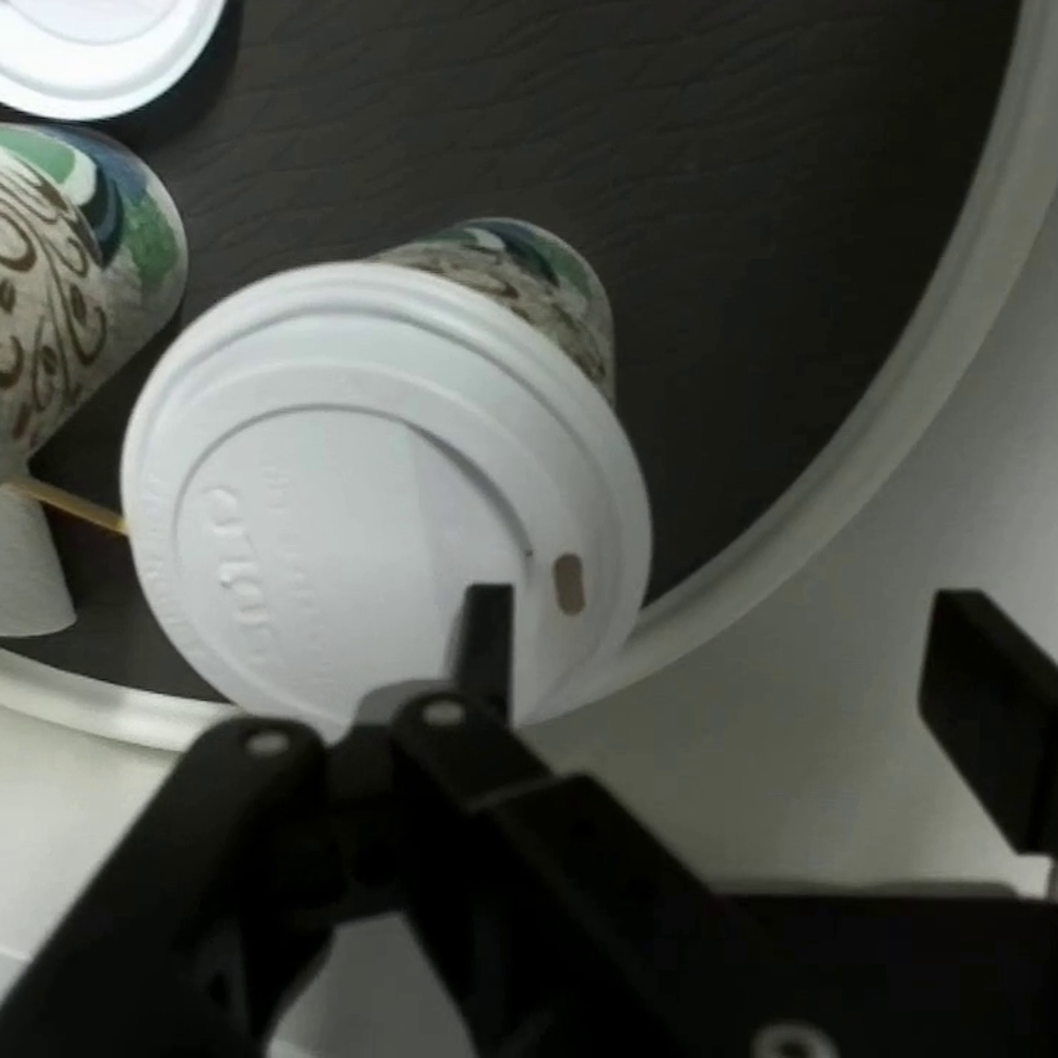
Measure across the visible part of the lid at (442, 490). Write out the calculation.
True span ≈ 8.6 cm
Edges: (125, 513), (642, 477)
Span in the image = √((642 − 125)² + (513 − 477)²) = 518 px
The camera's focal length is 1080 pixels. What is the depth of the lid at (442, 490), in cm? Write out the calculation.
Depth = focal length × true span / span in the image = 1080 × 8.6 / 518 = 17.9 cm
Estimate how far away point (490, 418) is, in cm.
15.9
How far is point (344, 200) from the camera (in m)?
0.27
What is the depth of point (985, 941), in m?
0.09
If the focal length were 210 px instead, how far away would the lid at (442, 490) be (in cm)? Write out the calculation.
Depth = focal length × true span / span in the image = 210 × 8.6 / 518 = 3.5 cm
